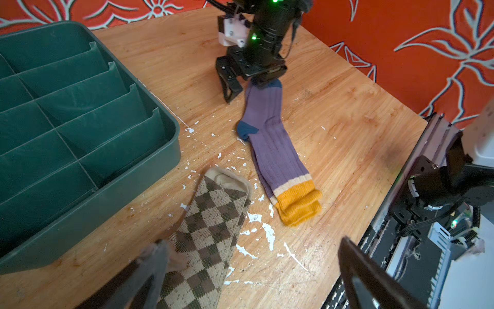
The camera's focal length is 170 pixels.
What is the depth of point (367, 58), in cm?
59.2
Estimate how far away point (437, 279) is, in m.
0.293
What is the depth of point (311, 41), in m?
0.585
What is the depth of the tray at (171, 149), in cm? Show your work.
Real span ≈ 30.6 cm
Edges: (90, 31), (90, 233)
Span in pixels = 233 - 31 = 202 px
Depth = focal length × real span / span in pixels = 170 × 30.6 / 202 = 25.8 cm
